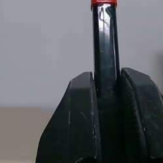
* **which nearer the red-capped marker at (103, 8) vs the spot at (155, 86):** The spot at (155, 86)
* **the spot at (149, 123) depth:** 6.4cm
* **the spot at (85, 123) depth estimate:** 6.7cm
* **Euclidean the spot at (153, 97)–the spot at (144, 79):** 1.2cm
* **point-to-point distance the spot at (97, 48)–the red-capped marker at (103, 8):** 1.8cm
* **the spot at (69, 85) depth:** 9.0cm
